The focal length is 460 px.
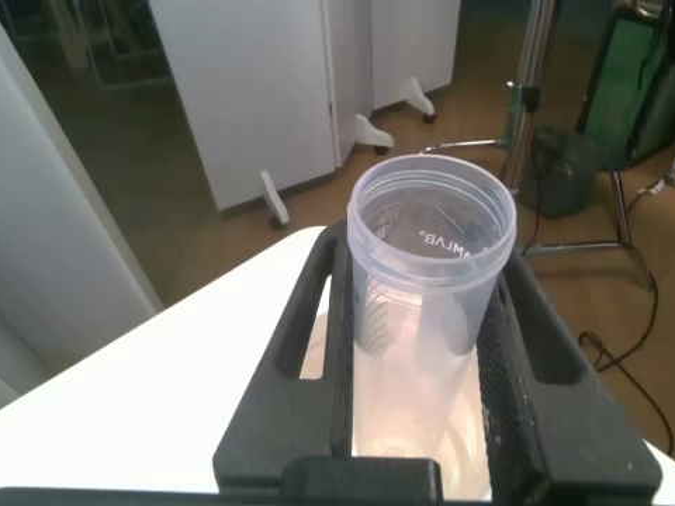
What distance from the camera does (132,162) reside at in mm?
1704

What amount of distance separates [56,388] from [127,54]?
2474 mm

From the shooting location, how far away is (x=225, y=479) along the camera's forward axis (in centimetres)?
6.7

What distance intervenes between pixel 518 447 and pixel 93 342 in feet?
3.76

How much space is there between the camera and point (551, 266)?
1.16 meters

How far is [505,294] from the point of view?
10.1cm

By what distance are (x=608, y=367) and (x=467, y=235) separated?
104.1cm

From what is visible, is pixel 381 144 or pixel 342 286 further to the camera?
pixel 381 144

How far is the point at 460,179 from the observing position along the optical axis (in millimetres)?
112

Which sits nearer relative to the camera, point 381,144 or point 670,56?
point 670,56

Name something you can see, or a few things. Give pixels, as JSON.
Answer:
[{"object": "clear tube", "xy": [435, 304]}]

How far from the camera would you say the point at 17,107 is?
0.66 m

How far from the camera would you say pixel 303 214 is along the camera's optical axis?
1397mm

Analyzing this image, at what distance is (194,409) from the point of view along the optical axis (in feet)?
0.73

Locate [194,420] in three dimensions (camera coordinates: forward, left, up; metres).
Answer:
(0.218, 0.066, -0.079)

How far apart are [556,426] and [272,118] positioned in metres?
1.27

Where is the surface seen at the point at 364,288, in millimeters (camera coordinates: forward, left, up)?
(104, -6, -8)

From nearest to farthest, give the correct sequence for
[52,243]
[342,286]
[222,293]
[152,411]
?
[342,286] < [152,411] < [222,293] < [52,243]
